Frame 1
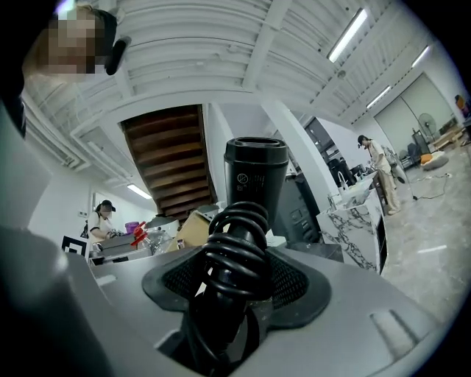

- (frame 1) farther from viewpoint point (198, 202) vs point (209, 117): Point (198, 202)
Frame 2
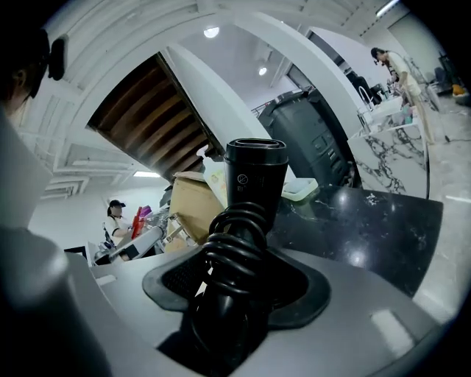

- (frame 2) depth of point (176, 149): 1.90 meters
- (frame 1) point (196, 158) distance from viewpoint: 2.02 meters
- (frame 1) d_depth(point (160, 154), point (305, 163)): 0.38 meters
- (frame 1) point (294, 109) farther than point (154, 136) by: 0.47 meters
